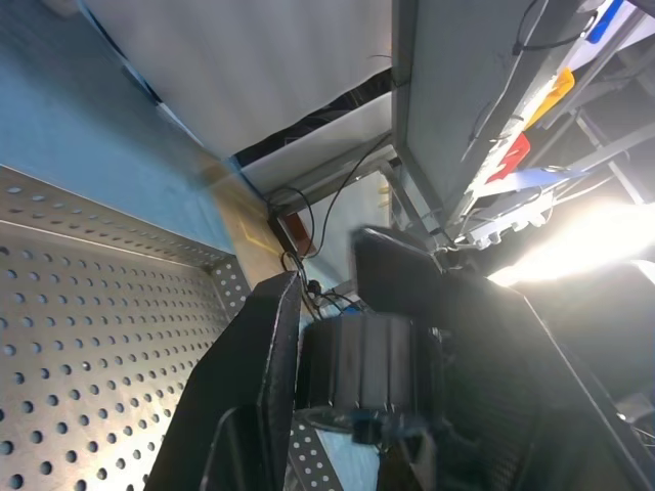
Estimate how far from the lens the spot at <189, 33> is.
Around 22.9 inches.
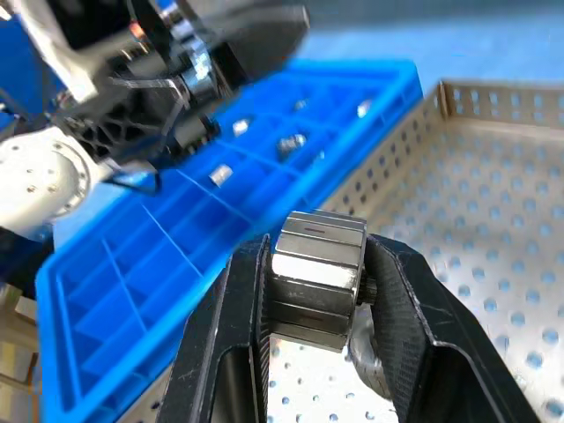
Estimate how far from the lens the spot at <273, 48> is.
Around 6.0 inches.
